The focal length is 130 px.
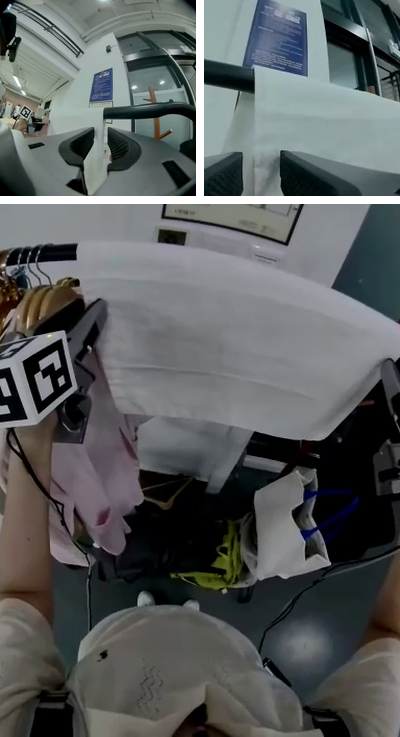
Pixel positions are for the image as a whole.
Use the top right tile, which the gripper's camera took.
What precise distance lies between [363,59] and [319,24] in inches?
42.51

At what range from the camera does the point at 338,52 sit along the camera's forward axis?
5.087ft

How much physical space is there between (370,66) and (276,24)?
1326 millimetres

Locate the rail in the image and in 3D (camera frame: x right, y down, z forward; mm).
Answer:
(209, 73), at (-81, -21, 101)

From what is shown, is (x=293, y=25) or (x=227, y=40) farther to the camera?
(x=293, y=25)

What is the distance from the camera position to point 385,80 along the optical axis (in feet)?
6.076

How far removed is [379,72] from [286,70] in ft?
5.515

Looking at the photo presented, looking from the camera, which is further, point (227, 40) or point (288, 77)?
point (227, 40)

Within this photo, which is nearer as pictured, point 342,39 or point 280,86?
point 280,86

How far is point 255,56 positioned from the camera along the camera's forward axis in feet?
1.718

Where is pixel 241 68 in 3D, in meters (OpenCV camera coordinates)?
(-0.057, -0.028, 0.118)

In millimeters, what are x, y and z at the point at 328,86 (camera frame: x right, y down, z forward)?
(29, -12, 151)

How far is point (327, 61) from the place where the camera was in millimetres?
741

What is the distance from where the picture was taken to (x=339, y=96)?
0.155 meters

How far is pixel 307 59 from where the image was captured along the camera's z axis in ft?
2.173

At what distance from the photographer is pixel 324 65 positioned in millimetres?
719

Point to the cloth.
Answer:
[334, 129]

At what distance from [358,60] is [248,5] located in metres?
1.489

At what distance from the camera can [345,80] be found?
4.881 feet
